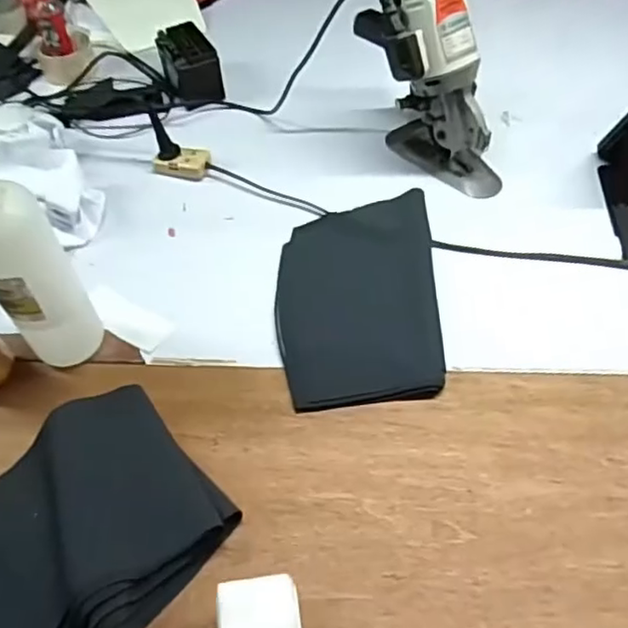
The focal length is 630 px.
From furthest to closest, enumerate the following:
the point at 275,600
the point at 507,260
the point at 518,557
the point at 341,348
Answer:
the point at 507,260
the point at 341,348
the point at 518,557
the point at 275,600

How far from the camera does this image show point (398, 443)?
2.066 ft

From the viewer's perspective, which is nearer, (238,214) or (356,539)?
(356,539)

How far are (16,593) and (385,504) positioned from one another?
333 millimetres

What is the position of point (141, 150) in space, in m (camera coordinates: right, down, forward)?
(-0.259, -0.246, 0.949)

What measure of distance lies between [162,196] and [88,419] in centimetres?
38.3

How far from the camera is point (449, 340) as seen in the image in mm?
707

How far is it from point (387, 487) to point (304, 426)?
0.108 metres

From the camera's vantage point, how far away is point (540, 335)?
0.728 metres

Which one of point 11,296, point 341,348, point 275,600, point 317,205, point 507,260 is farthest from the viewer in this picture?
point 317,205

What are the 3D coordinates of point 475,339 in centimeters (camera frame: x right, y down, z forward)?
(18.4, 3.0, 71.9)

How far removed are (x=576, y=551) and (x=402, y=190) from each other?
0.510 metres

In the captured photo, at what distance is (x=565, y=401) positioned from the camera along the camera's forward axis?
0.646 m

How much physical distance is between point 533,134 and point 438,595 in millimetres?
675

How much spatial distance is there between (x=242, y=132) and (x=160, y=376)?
1.443 feet

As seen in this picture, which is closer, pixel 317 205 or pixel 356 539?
pixel 356 539

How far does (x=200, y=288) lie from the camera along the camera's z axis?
0.802m

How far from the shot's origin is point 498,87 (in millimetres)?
1020

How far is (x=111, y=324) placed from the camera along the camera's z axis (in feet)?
2.461

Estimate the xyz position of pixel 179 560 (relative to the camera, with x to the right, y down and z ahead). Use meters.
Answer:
(-0.117, 0.215, 0.549)

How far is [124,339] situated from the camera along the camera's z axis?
2.412 ft

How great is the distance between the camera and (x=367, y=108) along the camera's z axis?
0.968 metres

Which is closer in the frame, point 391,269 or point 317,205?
point 391,269
